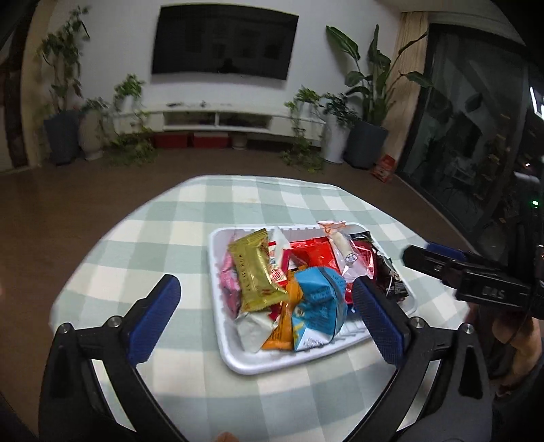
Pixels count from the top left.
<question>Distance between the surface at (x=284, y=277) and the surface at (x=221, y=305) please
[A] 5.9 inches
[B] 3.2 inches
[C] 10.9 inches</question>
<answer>[B] 3.2 inches</answer>
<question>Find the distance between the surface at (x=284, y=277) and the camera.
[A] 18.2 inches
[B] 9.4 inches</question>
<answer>[B] 9.4 inches</answer>
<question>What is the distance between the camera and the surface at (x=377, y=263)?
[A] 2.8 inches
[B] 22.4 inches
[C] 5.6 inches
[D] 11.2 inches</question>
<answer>[D] 11.2 inches</answer>
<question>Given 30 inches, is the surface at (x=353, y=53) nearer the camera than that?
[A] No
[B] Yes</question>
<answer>[A] No</answer>
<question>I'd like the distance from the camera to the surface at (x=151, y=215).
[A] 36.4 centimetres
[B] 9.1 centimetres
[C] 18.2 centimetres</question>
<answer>[A] 36.4 centimetres</answer>
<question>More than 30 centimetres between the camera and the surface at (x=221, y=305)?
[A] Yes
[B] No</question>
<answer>[B] No</answer>
